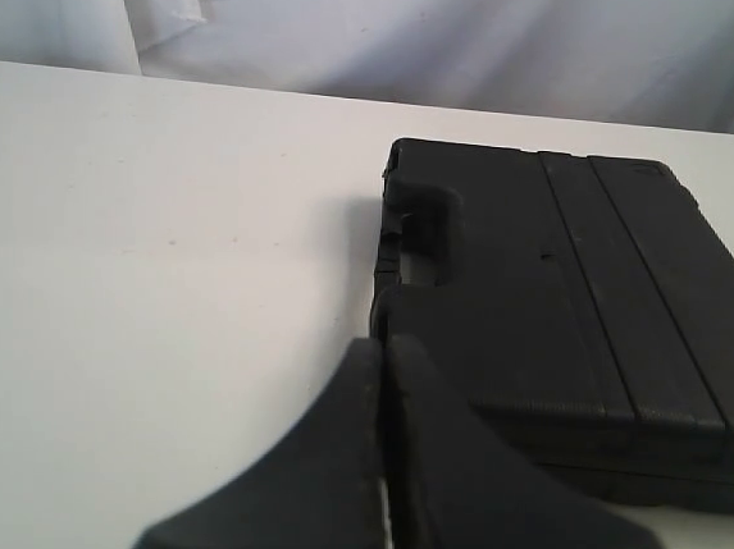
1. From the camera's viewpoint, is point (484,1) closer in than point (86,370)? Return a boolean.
False
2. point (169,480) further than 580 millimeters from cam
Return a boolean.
False
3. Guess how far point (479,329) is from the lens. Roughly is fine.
Roughly 300 millimeters
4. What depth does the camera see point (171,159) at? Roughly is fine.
Roughly 537 millimeters
